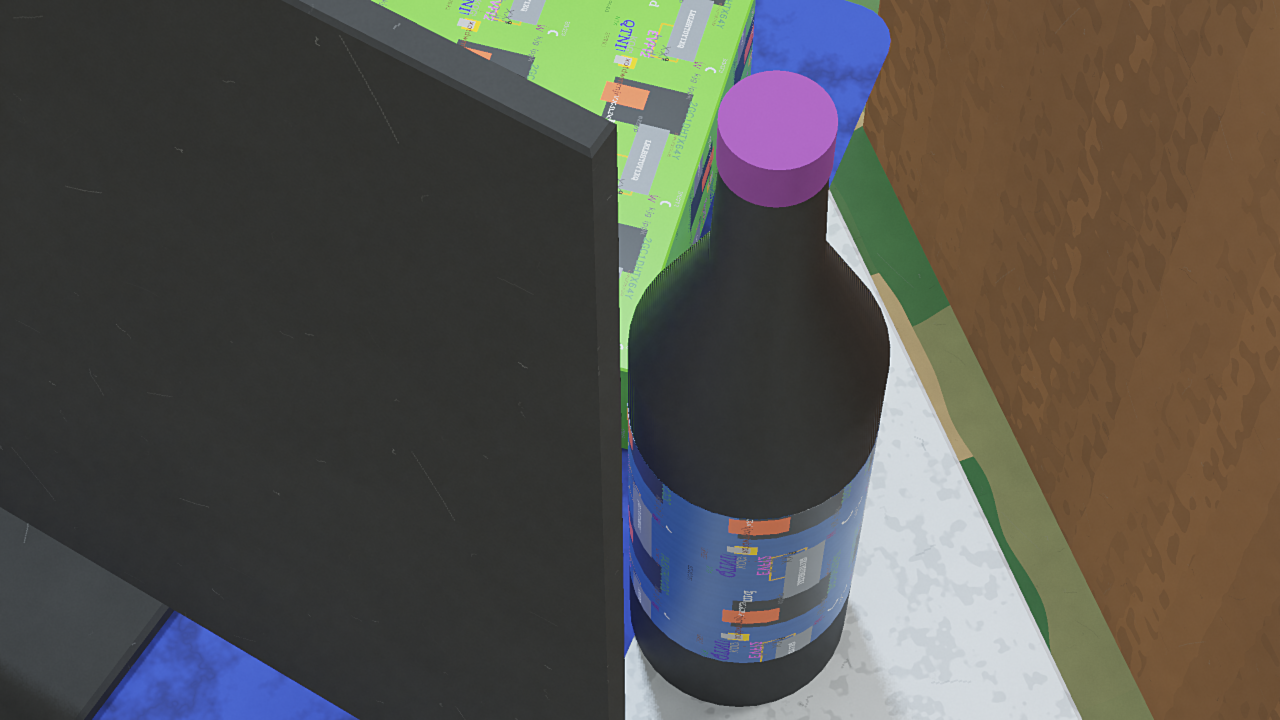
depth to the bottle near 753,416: 70 centimeters
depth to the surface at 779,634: 82 centimeters
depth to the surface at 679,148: 92 centimeters
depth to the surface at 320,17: 43 centimeters
